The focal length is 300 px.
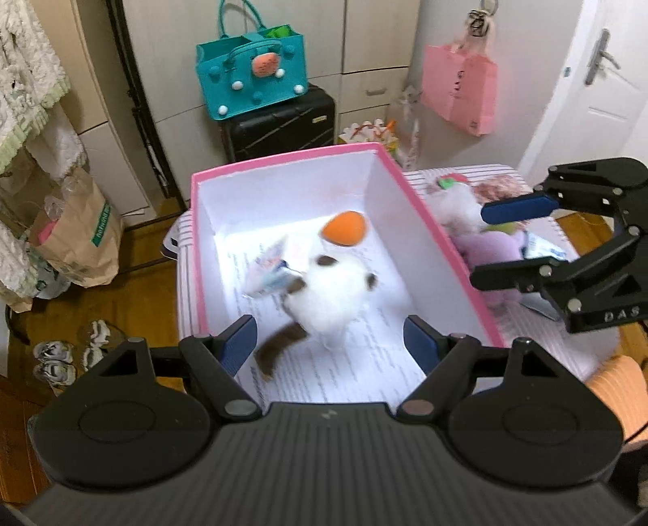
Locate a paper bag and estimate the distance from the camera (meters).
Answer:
(77, 239), 0.691 meters

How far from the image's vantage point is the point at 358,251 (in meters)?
0.359

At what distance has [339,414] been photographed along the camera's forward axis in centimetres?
5.6

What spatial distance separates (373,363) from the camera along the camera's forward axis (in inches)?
11.02

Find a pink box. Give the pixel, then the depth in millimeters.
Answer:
[429, 226], 262 millimeters

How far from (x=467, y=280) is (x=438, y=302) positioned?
52 mm

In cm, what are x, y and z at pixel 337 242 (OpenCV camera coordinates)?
(1.2, -0.8, 34.4)

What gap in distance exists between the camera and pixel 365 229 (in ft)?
1.137

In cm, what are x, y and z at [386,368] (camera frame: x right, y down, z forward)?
(5.9, 11.7, 27.7)

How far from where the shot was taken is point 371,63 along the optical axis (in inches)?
40.39

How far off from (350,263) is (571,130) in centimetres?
105.2

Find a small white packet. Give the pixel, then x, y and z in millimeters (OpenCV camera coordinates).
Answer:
[267,271], at (-56, 20, 278)

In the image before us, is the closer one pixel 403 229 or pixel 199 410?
pixel 199 410

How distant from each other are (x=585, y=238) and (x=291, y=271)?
1816 mm

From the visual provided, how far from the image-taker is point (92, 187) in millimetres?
786

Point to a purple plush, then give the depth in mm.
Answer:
(490, 251), 332 mm

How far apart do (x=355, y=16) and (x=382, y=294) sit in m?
1.003

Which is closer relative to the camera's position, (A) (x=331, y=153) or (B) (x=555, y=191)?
(B) (x=555, y=191)

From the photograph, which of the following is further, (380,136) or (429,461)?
(380,136)

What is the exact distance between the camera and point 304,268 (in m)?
0.264

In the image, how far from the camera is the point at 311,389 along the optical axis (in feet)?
0.863

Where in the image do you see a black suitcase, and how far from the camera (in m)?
(280, 125), 0.814 m

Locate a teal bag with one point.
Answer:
(251, 73)
